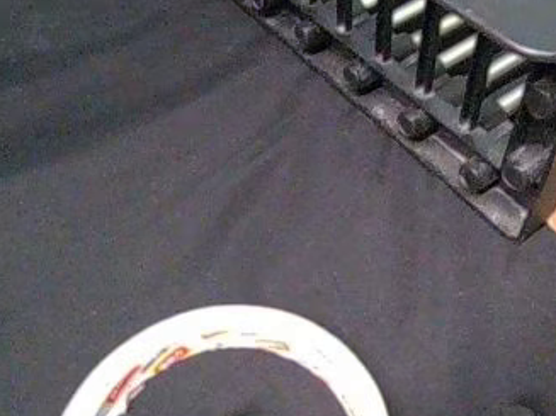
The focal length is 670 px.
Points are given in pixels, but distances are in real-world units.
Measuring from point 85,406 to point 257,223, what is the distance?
82 mm

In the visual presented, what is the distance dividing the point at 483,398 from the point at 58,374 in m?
0.13

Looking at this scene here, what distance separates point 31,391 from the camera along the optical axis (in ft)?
0.67

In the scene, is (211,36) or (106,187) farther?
(211,36)

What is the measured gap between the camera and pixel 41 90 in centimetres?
28.7

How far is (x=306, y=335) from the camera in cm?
19.4

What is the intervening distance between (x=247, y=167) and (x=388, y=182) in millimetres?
52

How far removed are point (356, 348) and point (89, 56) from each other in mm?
178

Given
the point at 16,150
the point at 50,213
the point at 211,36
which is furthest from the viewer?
the point at 211,36

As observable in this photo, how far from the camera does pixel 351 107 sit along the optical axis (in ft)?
0.87

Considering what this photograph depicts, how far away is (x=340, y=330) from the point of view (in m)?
0.21

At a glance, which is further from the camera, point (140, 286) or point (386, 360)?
point (140, 286)

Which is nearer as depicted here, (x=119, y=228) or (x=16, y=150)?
(x=119, y=228)

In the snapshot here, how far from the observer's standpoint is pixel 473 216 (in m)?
0.23

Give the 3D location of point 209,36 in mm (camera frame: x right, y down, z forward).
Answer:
(-29, -75, 300)

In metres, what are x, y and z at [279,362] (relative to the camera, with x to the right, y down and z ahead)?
(0.001, 0.047, 0.201)

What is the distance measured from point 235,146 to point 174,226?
4.1 cm

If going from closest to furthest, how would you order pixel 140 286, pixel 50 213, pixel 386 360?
pixel 386 360 → pixel 140 286 → pixel 50 213

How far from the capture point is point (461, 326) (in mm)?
202

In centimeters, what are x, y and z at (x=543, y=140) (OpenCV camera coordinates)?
(7.9, -2.0, 19.4)

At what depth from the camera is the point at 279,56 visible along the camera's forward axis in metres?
0.29

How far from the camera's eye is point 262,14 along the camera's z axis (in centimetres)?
29.7

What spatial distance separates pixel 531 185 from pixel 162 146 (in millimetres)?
136
